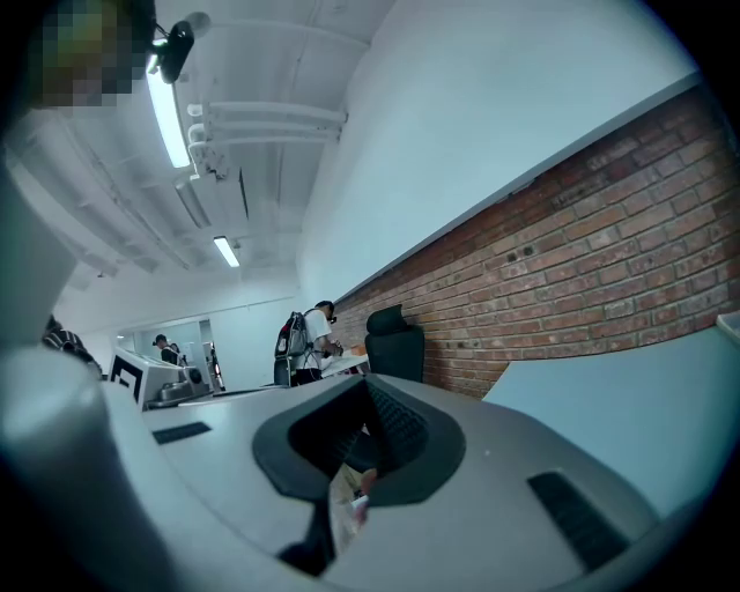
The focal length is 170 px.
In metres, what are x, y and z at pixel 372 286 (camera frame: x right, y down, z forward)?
(0.017, -0.059, 1.583)

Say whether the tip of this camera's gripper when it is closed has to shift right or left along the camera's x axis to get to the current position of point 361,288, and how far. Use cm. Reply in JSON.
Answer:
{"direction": "left", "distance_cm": 9.4}

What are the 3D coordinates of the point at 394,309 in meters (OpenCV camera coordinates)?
(0.153, 0.107, 1.108)

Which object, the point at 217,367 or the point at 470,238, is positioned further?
the point at 217,367

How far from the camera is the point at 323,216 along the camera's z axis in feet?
6.647

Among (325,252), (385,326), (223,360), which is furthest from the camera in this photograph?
(223,360)

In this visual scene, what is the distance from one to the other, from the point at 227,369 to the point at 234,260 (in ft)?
8.403

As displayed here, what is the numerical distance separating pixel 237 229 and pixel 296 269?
6.485 ft

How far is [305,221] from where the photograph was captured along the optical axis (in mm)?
2879

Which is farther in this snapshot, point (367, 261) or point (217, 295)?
point (217, 295)

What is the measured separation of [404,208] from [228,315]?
4.658 m

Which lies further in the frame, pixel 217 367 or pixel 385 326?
pixel 217 367

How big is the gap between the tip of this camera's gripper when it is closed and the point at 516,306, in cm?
79.7

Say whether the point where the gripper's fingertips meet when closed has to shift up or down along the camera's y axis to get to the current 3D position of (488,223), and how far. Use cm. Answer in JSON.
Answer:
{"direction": "up", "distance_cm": 35.3}

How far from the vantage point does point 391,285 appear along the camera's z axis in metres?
1.341

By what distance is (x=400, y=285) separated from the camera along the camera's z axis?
1.244m

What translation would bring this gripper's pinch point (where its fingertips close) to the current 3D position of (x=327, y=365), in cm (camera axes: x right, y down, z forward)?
(-42.1, 67.4, 152.4)

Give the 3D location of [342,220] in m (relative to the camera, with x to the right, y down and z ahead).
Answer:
(-0.264, -0.680, 1.558)

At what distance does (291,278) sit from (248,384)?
288.4 centimetres

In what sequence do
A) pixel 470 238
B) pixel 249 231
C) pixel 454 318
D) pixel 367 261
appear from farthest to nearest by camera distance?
pixel 249 231, pixel 367 261, pixel 454 318, pixel 470 238

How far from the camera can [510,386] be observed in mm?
484

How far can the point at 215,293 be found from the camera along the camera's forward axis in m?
3.542

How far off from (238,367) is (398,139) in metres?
4.949

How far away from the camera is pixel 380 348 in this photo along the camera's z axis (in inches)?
47.22

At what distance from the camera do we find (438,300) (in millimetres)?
976

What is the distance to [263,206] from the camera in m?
2.369

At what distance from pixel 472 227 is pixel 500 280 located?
27.3cm
